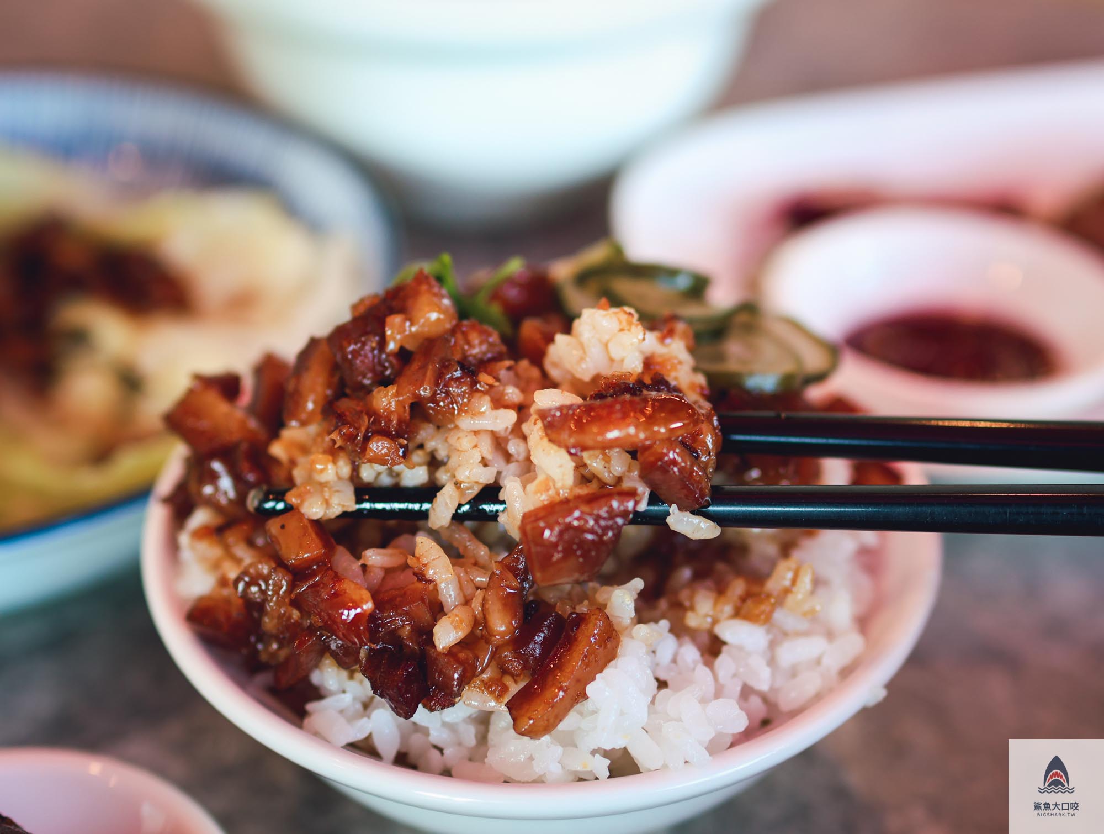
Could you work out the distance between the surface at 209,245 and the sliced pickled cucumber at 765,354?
17.9 cm

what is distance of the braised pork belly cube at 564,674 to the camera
16.3 cm

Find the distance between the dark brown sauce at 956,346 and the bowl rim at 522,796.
17.2 cm

